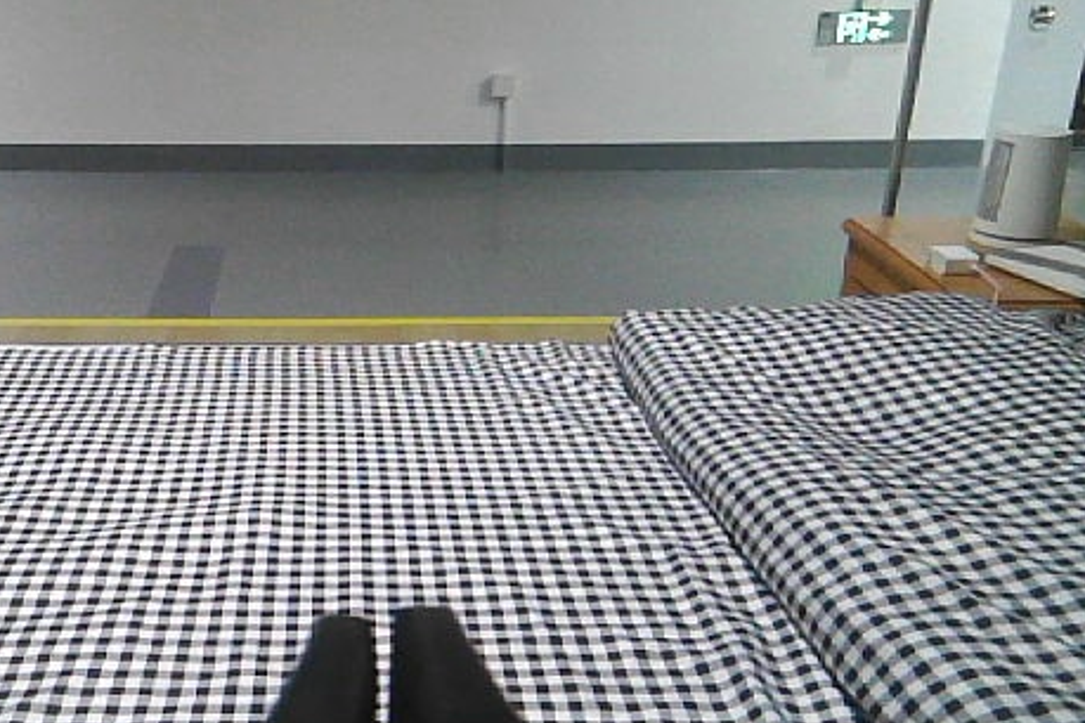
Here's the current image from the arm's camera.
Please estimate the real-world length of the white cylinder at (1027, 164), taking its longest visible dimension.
0.17 m
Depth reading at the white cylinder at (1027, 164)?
1.86 m
